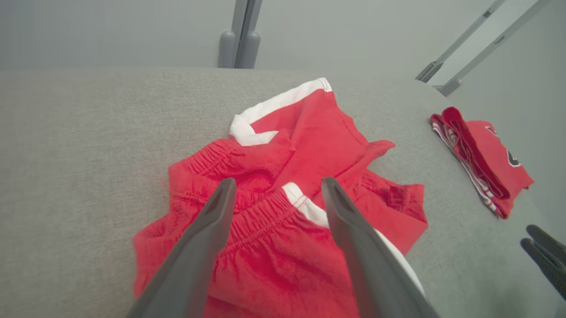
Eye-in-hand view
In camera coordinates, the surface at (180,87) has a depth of 10 inches.
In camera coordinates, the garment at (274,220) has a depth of 6 inches.
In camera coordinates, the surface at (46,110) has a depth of 7 inches.
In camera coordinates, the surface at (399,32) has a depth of 31 inches.
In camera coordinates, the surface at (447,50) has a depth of 38 inches.
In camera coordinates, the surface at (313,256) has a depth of 6 inches.
